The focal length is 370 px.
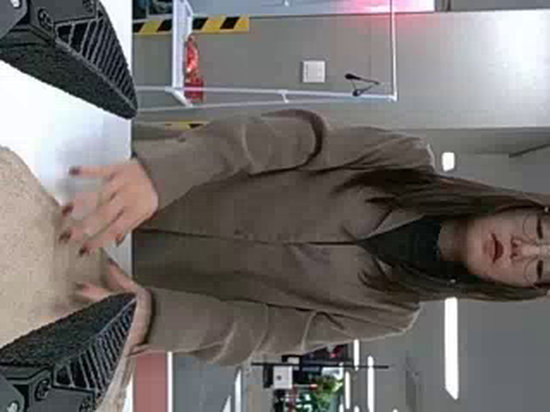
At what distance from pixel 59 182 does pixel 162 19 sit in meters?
2.063

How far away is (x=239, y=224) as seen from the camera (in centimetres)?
66.5

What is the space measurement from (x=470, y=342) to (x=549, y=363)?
1.166 meters

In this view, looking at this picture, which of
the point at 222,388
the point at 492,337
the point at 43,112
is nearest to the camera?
the point at 43,112

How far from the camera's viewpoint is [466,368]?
3.548 metres

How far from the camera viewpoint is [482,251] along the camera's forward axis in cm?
60.8

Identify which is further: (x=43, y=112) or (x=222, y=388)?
(x=222, y=388)

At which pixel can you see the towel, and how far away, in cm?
(21,248), 40.1 cm

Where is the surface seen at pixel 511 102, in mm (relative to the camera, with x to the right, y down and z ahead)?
(1309, -577, 2018)

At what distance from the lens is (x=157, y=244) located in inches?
27.44

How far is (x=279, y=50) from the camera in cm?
215.2

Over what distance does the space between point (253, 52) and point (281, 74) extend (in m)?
0.212

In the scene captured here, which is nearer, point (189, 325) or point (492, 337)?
point (189, 325)

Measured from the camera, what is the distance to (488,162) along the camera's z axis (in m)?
3.150

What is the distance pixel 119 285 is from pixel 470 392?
3.955 m

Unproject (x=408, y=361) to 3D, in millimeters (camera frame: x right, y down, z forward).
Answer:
(1989, 2324, 5501)

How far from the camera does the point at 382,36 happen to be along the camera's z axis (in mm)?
2105

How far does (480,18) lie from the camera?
2060 millimetres
